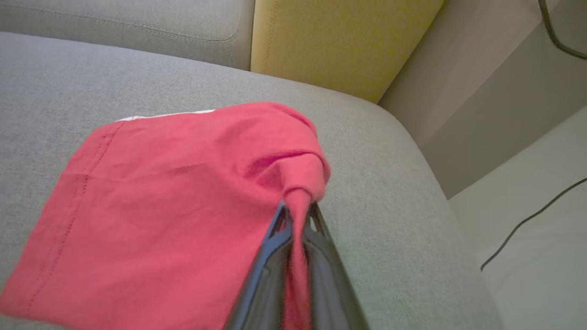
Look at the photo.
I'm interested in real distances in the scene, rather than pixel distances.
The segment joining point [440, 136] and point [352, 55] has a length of 23 centimeters.
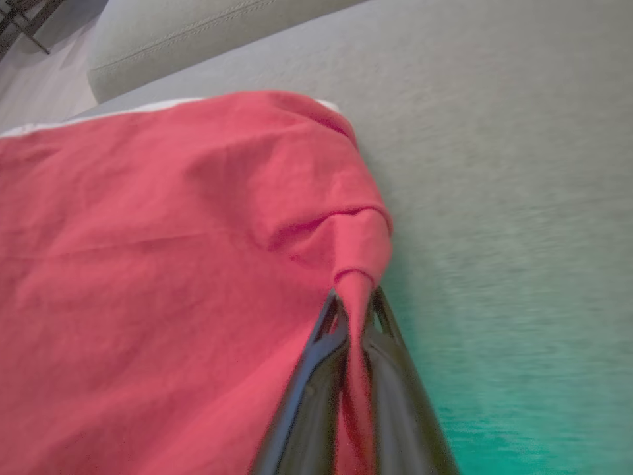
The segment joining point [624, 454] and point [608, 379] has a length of 2 centimeters.
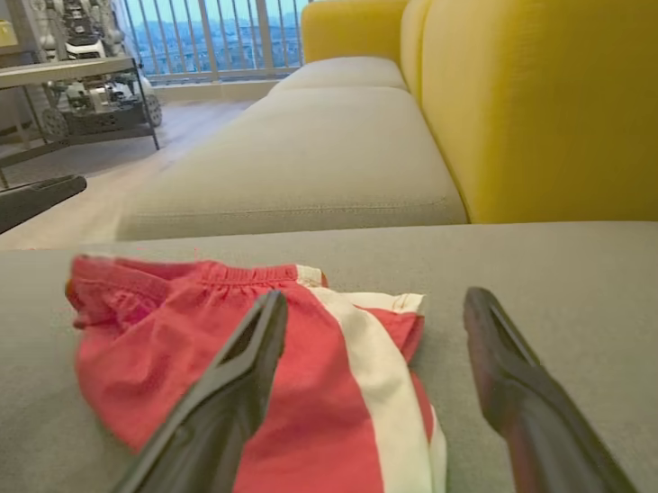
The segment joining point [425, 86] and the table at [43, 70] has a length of 163 centimeters.
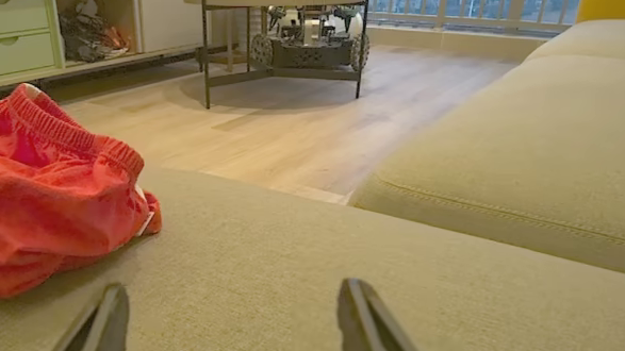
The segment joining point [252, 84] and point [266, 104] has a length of 42 centimeters.
